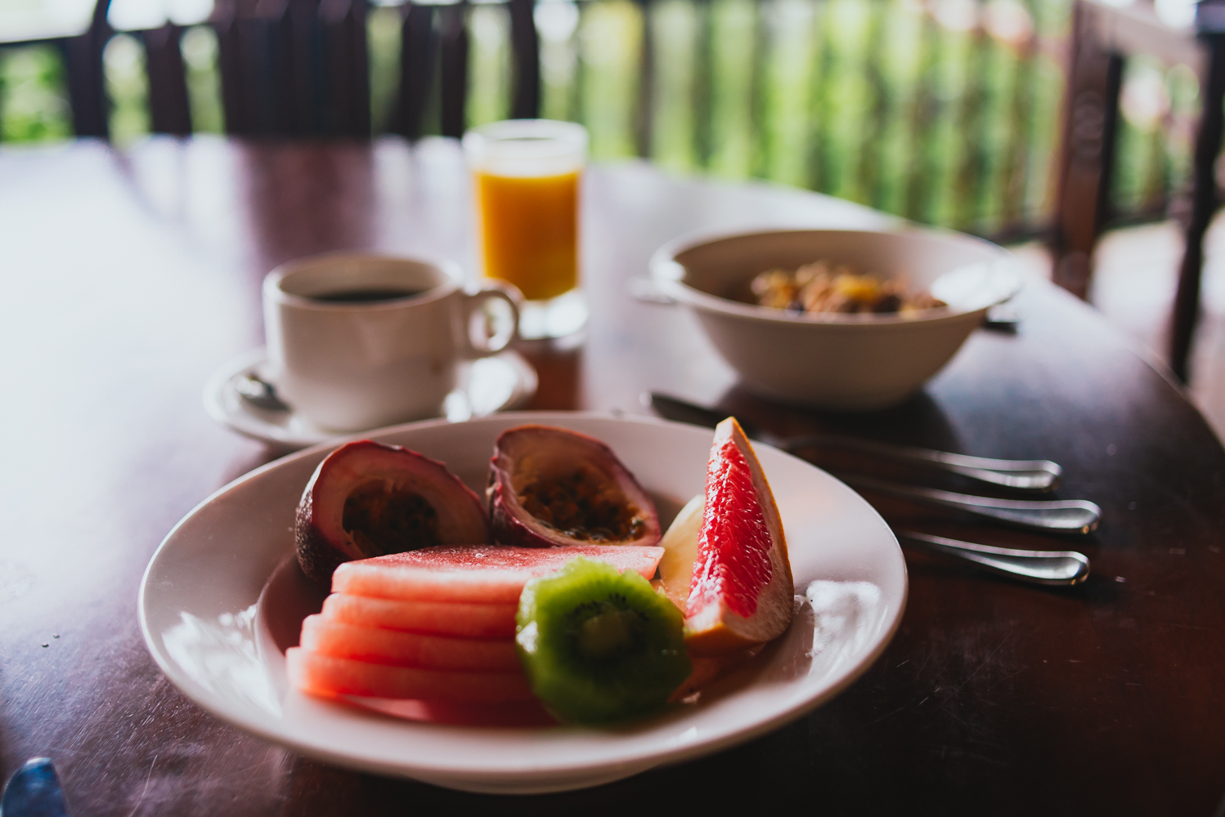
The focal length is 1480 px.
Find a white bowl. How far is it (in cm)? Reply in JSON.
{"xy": [838, 339], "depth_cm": 61.0}
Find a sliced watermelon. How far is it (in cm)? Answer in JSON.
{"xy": [477, 571], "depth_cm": 44.6}
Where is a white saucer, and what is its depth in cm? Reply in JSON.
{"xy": [302, 433], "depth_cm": 62.2}
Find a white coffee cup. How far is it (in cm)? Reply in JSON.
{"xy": [376, 337], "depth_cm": 61.6}
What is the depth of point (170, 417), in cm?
64.9
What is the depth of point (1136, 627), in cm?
49.4
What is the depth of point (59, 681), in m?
0.47
